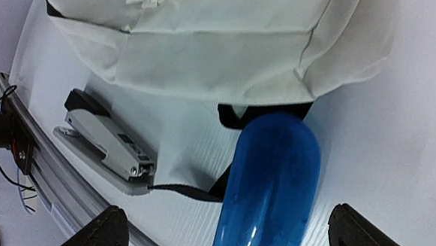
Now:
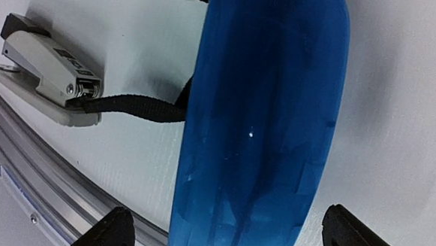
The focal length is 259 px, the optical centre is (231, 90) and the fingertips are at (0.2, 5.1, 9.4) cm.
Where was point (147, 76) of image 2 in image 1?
[189, 166]
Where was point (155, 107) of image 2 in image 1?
[197, 193]
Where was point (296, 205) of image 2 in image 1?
out of view
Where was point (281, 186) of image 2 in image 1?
out of view
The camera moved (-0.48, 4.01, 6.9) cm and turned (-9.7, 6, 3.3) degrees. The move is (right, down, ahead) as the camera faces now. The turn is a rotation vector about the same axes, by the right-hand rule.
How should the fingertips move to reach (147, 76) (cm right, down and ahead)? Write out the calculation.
In image 1: (189, 166)
Lens distortion: too large to triangulate
Depth ≈ 15.0 cm
Right of the camera ≈ -5.0 cm
Down from the camera ≈ -0.9 cm
From the fingertips = (right, down, depth) - fingertips = (-5.0, -0.9, 15.0) - (0.2, 5.1, 9.4) = (-5.2, -6.0, 5.6) cm
If I closed now, would that point be between the fingertips? no
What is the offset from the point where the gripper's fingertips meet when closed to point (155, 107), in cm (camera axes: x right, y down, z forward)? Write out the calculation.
In image 1: (197, 193)
Lens distortion: too large to triangulate
Depth ≈ 12.7 cm
Right of the camera = (x - centre x) · depth / focal length = (155 - 231) · 12.7 / 259 = -3.7 cm
Down from the camera = (y - centre y) · depth / focal length = (107 - 90) · 12.7 / 259 = 0.8 cm
From the fingertips = (right, down, depth) - fingertips = (-3.7, 0.8, 12.7) - (0.2, 5.1, 9.4) = (-3.9, -4.3, 3.3) cm
If I closed now, would that point be between the fingertips? no
